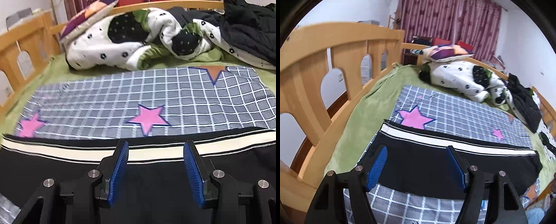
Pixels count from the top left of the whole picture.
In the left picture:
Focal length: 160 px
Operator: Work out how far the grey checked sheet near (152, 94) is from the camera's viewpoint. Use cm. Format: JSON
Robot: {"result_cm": 51.1}
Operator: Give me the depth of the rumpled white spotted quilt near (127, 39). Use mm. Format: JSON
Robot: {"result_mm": 594}
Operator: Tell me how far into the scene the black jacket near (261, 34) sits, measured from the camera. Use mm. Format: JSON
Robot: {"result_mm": 473}
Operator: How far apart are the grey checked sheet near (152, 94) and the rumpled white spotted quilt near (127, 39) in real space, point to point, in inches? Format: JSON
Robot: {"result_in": 10.7}
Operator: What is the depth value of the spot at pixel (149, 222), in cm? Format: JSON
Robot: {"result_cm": 22.0}
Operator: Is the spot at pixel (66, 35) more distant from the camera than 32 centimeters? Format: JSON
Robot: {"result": true}
